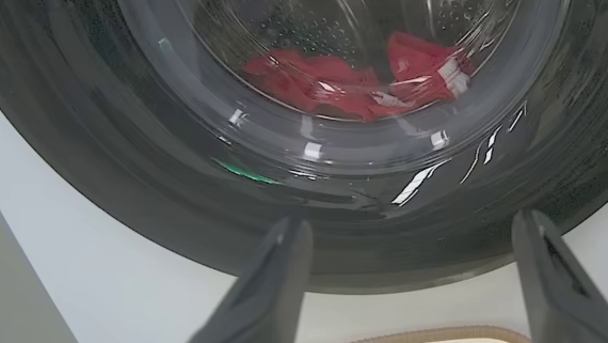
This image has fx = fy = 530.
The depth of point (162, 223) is 40.1 centimeters.
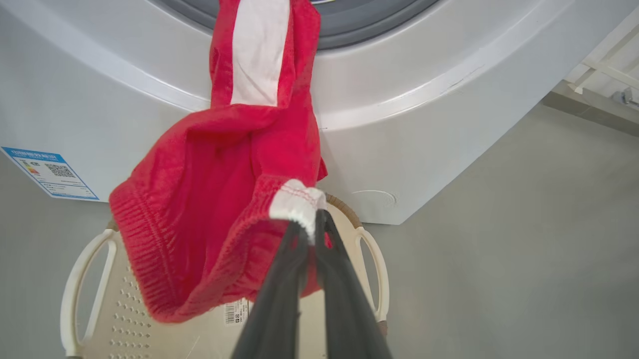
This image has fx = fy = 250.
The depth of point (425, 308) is 38.9 centimeters.
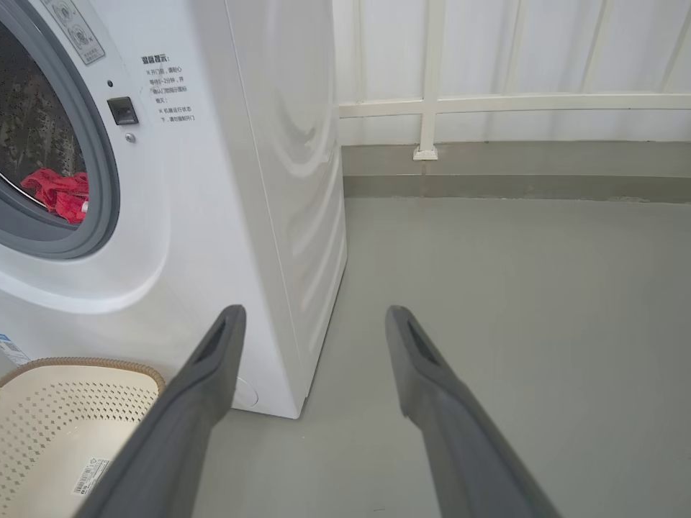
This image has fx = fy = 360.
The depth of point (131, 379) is 45.4 centimeters.
